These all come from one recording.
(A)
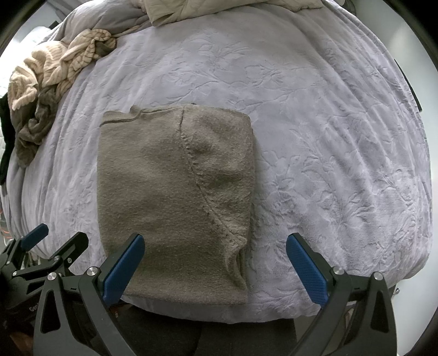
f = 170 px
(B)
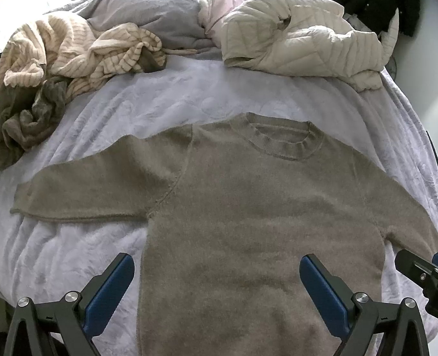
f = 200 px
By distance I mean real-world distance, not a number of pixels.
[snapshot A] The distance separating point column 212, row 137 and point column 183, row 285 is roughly 7.4 inches.
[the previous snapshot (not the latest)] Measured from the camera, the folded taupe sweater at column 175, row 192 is 7.5 inches away.
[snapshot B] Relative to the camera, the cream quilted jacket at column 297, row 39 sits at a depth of 13.9 inches.
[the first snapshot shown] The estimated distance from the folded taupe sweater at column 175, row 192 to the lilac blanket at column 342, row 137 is 10.1 inches.
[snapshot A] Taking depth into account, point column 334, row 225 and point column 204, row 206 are 7.0 inches apart.
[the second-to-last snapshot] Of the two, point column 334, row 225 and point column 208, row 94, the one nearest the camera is point column 334, row 225.
